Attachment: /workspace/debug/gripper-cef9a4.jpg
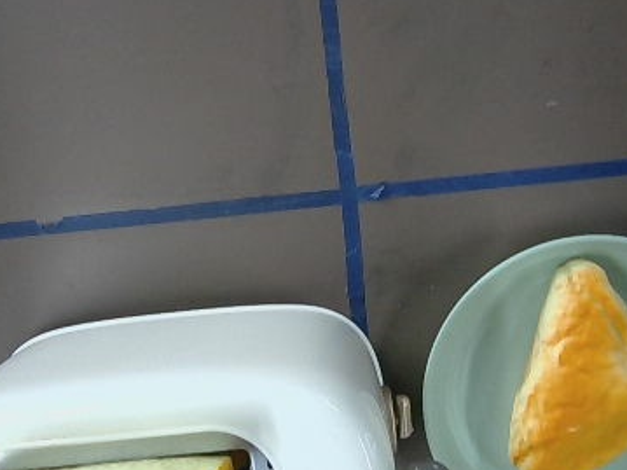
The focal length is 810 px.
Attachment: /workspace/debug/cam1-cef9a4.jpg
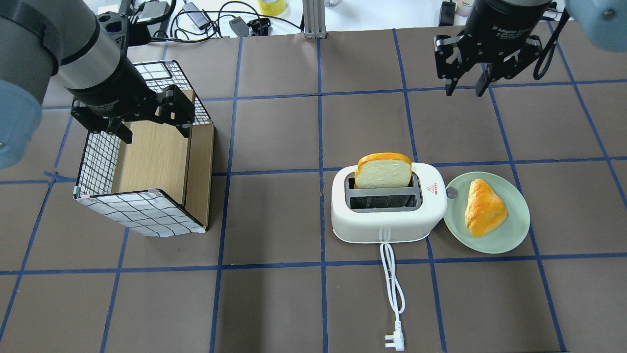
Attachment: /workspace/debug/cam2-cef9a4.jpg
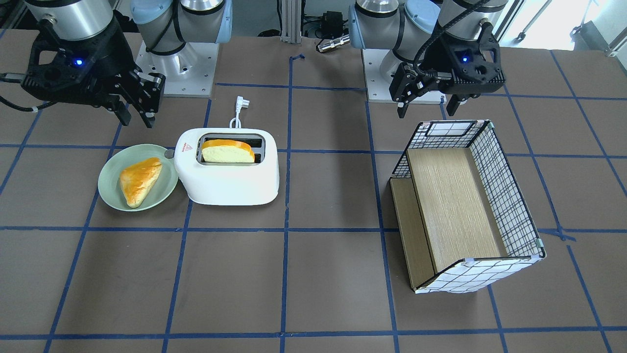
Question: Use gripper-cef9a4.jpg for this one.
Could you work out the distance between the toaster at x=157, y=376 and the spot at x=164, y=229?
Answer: ~15.4 cm

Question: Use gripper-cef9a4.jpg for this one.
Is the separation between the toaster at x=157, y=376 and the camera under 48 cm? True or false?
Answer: true

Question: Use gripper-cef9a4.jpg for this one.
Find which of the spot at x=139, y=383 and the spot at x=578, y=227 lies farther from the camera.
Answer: the spot at x=578, y=227

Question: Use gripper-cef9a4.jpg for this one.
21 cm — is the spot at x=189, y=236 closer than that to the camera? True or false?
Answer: false

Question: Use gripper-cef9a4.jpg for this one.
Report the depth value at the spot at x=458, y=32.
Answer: ~48.0 cm

